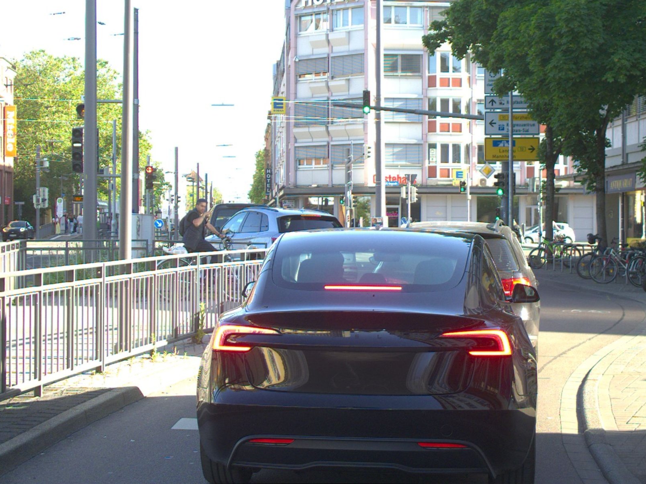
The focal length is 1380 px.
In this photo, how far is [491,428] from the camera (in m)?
6.69

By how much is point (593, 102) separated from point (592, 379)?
2067 centimetres

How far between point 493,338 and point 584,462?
2.28m

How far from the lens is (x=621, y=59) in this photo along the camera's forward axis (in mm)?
27805

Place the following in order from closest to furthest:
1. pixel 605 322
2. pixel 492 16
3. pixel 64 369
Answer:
pixel 64 369 < pixel 605 322 < pixel 492 16

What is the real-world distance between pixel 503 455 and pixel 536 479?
0.50 m

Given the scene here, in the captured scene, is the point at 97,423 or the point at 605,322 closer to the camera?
the point at 97,423

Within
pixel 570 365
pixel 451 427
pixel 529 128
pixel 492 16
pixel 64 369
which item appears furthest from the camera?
pixel 529 128

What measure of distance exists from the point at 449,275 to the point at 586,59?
21.5 meters

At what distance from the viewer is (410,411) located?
6.82 metres

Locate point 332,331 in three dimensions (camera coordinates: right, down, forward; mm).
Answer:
(49, 444, 6928)

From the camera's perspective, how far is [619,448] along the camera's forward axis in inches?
363

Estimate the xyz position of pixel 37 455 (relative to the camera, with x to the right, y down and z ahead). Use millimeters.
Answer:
(-1741, 1295, 8423)

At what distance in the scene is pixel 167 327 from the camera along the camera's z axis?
1315 cm

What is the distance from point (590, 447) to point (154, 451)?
2.90 m

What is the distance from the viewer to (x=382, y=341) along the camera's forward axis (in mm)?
6838

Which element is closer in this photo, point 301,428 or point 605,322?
point 301,428

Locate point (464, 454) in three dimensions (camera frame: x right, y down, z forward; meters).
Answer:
(0.70, 1.04, 6.79)

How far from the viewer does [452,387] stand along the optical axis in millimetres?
6805

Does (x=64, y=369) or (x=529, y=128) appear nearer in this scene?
(x=64, y=369)

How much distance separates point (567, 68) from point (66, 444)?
2062 centimetres

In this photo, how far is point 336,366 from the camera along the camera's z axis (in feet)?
22.6

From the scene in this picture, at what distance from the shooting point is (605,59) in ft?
91.7
